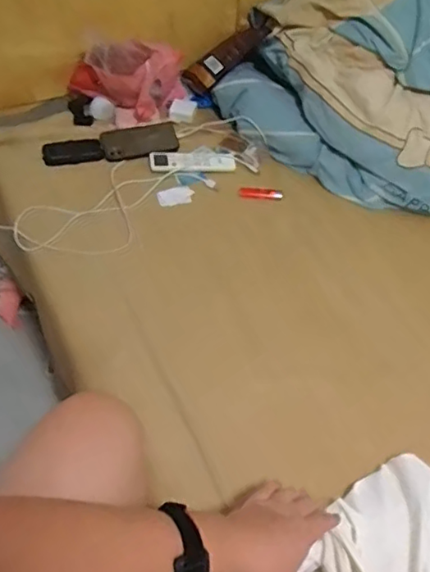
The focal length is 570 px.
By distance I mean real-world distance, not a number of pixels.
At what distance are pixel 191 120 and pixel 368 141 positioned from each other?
1.202ft

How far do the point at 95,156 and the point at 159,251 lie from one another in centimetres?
24.5

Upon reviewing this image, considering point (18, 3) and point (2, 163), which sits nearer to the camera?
point (18, 3)

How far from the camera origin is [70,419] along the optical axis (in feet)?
2.16

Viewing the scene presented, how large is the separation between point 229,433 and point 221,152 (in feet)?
1.80

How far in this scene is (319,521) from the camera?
2.056 ft

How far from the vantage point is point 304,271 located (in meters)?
0.94

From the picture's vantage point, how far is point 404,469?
0.73 meters

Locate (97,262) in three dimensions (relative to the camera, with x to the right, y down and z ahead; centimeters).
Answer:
(-19.3, -4.0, 94.4)

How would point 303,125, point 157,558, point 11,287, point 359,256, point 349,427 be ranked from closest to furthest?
point 157,558 → point 349,427 → point 359,256 → point 303,125 → point 11,287

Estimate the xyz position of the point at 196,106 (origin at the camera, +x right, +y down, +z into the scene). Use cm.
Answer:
(-3.9, -37.8, 116.1)

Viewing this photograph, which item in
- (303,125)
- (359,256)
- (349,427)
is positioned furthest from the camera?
(303,125)

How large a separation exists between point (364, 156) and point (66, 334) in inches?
24.27

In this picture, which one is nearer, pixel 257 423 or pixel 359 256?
pixel 257 423

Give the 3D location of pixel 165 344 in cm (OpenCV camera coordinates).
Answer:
(-7.8, 9.1, 91.5)

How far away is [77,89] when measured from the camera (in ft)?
3.65

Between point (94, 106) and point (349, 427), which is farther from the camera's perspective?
point (94, 106)

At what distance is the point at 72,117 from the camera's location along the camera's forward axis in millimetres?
1131

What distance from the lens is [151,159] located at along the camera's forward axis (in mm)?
1064

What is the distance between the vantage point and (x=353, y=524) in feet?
2.26

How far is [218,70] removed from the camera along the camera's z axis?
1122 mm

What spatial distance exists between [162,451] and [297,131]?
2.122 ft

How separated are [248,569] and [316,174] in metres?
0.72
